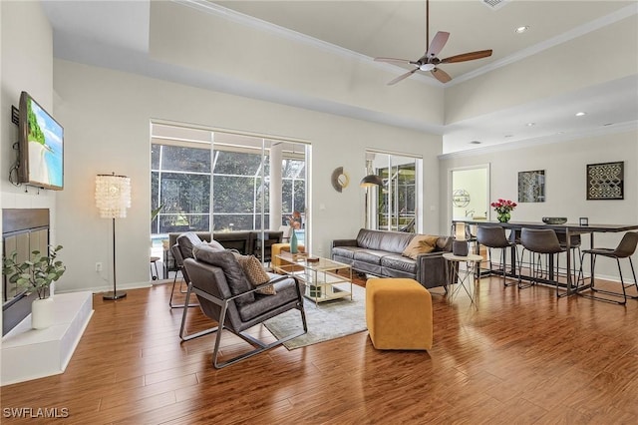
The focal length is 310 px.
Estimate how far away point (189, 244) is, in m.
3.527
